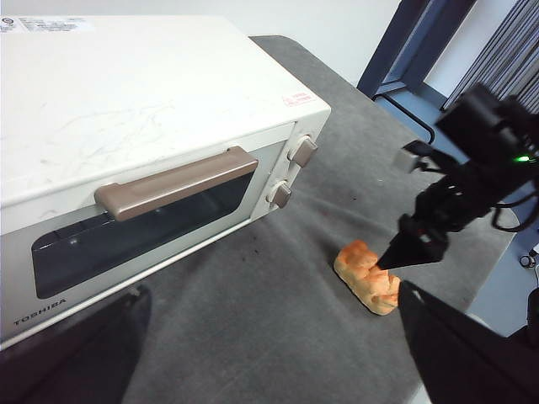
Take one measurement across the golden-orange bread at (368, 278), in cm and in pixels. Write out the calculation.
True span ≈ 4.8 cm
Edges: (354, 292), (379, 268)
Span in pixels = √((379 - 354)² + (292 - 268)²) = 35 px
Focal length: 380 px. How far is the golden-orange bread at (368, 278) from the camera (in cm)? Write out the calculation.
Depth = focal length × true span / span in pixels = 380 × 4.8 / 35 = 52.1 cm
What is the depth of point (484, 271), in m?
0.685
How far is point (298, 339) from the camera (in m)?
0.455
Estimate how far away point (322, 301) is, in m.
0.506
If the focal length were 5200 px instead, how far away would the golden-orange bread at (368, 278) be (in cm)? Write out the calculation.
Depth = focal length × true span / span in pixels = 5200 × 4.8 / 35 = 713.1 cm
